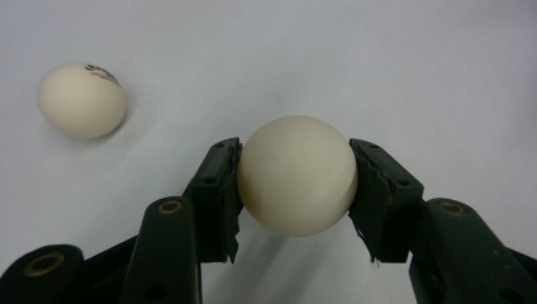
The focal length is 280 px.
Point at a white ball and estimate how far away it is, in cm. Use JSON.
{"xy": [81, 93], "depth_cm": 13.2}
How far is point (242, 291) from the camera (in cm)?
13.2
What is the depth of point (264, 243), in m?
0.140
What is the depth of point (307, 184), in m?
0.068
